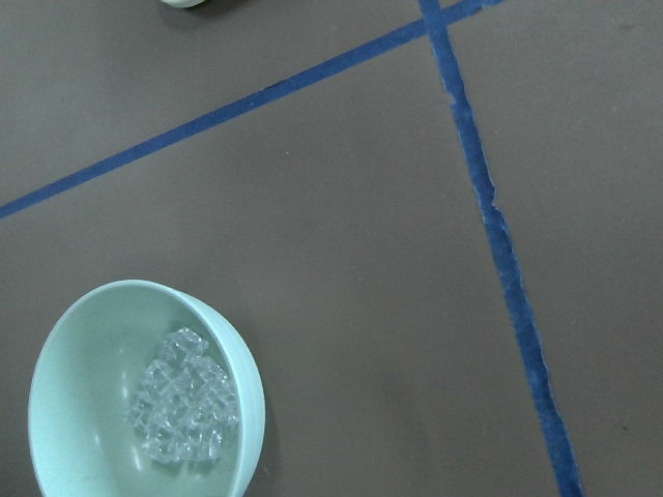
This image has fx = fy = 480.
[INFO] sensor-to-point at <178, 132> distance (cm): 31.3
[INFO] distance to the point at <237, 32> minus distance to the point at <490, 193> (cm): 6.8
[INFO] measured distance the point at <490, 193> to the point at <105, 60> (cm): 28.7
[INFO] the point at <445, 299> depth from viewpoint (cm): 23.7
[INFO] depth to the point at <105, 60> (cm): 34.5
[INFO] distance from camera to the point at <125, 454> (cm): 28.1
